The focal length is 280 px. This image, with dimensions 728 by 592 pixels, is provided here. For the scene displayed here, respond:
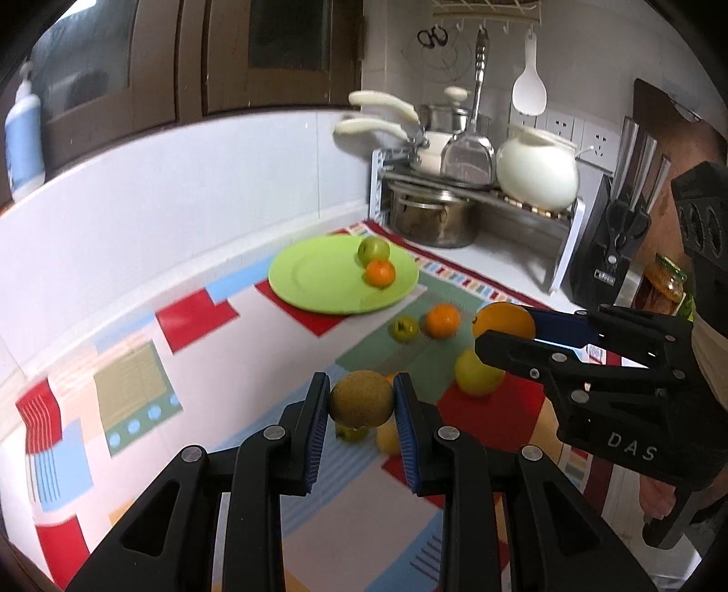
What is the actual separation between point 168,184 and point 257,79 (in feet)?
0.799

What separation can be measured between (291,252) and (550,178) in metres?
0.434

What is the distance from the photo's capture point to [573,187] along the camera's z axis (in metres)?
0.317

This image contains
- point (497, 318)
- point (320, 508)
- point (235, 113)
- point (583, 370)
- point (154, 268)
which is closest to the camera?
point (583, 370)

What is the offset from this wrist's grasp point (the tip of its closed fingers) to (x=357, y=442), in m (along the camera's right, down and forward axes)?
(-0.003, 0.079, 0.088)

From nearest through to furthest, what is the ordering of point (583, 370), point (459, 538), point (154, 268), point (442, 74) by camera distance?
point (459, 538) < point (583, 370) < point (154, 268) < point (442, 74)

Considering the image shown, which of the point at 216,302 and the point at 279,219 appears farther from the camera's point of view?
the point at 279,219

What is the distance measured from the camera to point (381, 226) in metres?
0.589

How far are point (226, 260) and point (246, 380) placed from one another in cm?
20.5

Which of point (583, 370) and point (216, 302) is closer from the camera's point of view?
point (583, 370)

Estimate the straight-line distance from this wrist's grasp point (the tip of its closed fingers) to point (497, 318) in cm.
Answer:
8.0

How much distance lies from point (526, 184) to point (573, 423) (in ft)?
1.341

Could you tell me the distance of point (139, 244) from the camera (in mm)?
276

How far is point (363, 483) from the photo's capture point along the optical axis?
0.190m

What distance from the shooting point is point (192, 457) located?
6.3 cm

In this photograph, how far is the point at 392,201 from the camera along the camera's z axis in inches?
21.01

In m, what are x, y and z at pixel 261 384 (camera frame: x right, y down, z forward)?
(-0.100, 0.076, 0.263)

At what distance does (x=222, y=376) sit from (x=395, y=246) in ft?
1.113

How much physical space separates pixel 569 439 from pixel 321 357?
25.6 cm

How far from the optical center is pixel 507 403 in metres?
0.247

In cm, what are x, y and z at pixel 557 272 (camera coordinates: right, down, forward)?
(31.8, -5.9, 37.0)

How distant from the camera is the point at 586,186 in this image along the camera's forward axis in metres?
0.408

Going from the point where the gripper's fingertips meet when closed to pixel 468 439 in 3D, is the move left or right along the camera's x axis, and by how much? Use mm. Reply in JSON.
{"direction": "right", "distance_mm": 33}

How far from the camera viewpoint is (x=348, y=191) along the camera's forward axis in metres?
0.537

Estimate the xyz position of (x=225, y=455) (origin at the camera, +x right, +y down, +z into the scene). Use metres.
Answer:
(-0.043, 0.046, 0.072)

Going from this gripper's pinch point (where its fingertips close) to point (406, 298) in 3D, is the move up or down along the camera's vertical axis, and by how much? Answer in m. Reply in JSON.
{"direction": "up", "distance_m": 0.048}

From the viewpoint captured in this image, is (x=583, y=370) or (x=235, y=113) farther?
(x=235, y=113)
